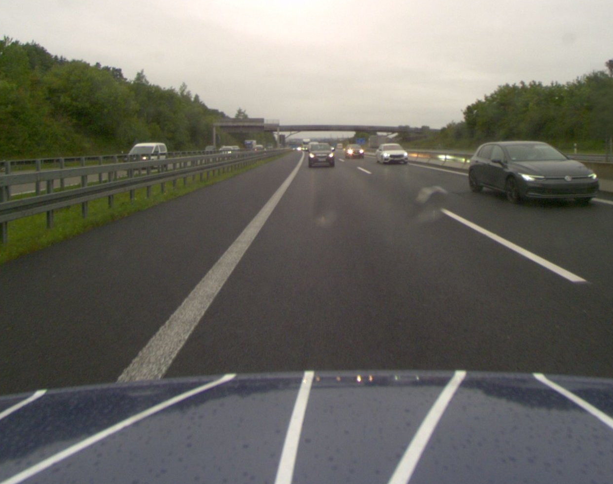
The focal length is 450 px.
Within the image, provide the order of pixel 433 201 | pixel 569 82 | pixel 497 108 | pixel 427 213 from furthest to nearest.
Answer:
pixel 497 108 > pixel 569 82 > pixel 433 201 > pixel 427 213

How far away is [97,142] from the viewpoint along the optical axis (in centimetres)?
5650

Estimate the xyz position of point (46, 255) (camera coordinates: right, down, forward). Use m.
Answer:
(-4.31, 0.18, 7.69)

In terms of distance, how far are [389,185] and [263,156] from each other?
26.9 metres

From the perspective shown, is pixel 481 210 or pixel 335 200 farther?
pixel 335 200

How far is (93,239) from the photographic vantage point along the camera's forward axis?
8668 mm

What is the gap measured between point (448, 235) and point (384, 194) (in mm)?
6028

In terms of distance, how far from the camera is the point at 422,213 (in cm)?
1016

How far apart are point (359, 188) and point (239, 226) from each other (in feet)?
22.7

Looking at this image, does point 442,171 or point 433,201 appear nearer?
point 433,201

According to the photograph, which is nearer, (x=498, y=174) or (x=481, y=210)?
(x=481, y=210)

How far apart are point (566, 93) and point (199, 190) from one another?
192 ft

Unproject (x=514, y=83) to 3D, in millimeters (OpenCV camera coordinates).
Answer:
(34405, -25872, 69568)

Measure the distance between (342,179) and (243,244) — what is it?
1218 cm

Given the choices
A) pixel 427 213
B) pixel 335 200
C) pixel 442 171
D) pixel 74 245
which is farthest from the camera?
pixel 442 171

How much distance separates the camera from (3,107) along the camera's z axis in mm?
39980

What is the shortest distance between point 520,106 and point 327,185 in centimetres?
6412

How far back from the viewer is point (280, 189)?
645 inches

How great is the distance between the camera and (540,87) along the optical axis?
64.0 m

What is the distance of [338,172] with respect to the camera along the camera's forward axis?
77.5 ft

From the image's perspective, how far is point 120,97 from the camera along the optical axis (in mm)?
56421

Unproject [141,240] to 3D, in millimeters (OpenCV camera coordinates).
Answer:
(-3025, -82, 8428)

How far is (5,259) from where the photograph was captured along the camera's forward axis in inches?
285
